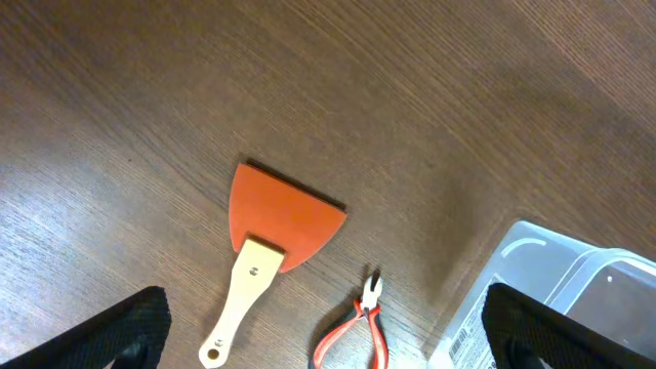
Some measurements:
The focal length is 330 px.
1. Sideways, where's the orange scraper seen at column 273, row 231 compared to the fingertips? (in cm) Return JSON. Positive means right.
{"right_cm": -4.6}
